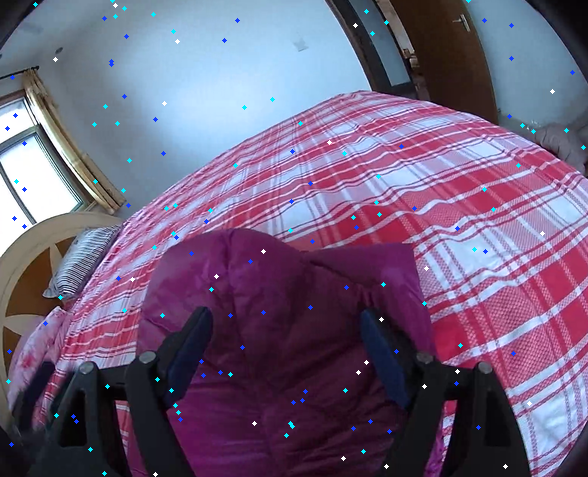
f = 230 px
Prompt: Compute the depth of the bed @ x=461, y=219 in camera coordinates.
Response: The bed @ x=461, y=219 sits about 19.5 cm away.

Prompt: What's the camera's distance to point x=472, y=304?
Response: Point x=472, y=304 sits about 13.6 cm away.

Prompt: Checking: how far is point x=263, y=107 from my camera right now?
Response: Around 181.0 cm.

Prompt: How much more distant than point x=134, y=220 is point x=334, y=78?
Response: Around 52.5 cm deeper.

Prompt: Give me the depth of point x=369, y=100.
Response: Close to 68.8 cm.

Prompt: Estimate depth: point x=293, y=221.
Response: I'd say 33.8 cm.

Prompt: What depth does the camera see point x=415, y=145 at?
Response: Close to 34.5 cm.

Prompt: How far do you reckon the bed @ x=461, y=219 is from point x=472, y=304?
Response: I'd say 9.9 cm.

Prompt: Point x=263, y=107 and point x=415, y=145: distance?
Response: Best guess: 183.2 cm.

